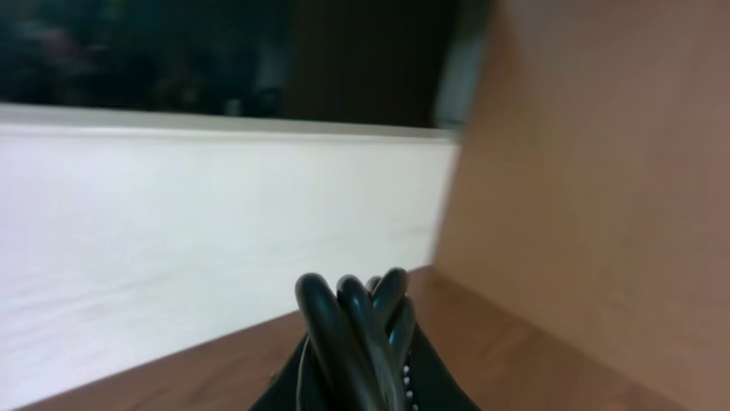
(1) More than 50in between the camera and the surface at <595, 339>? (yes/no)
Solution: No.
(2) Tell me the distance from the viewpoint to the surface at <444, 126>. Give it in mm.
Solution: 1035mm.
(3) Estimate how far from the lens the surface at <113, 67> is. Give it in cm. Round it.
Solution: 53cm.
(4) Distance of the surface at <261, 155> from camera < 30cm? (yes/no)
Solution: No.
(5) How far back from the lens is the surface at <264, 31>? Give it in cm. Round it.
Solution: 65cm.
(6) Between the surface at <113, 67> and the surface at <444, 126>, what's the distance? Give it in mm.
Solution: 771mm.
